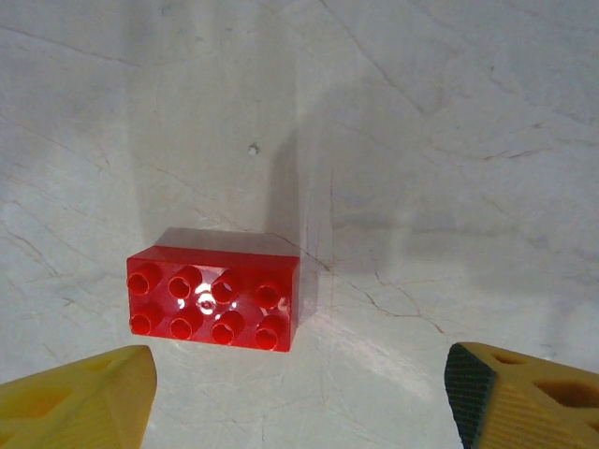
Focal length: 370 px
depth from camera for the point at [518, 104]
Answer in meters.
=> 0.124 m
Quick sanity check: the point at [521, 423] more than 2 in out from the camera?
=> yes
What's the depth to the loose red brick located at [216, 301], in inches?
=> 5.1 in
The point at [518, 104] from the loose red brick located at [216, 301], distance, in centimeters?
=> 12.5 cm
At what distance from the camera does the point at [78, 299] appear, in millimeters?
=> 166 mm
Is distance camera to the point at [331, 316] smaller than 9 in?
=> yes
